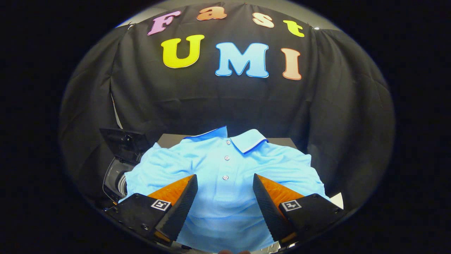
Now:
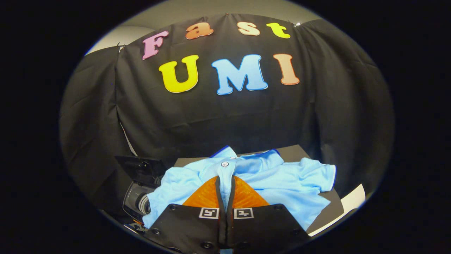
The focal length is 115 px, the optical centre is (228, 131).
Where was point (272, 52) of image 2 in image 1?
[281, 45]
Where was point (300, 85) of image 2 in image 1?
[301, 82]
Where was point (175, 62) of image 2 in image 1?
[179, 40]
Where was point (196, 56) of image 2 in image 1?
[202, 36]
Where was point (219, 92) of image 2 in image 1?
[217, 73]
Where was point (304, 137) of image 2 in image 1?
[293, 132]
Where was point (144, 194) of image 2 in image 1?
[124, 172]
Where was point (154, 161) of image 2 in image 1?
[137, 134]
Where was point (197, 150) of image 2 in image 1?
[184, 129]
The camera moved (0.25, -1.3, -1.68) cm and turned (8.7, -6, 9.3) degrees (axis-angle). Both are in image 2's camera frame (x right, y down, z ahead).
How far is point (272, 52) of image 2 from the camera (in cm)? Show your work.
In image 1: (281, 45)
Lens distortion: too large to triangulate
Estimated depth ≈ 61.1 cm
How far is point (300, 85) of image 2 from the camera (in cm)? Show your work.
In image 1: (301, 82)
Lens distortion: too large to triangulate
Estimated depth ≈ 71.4 cm
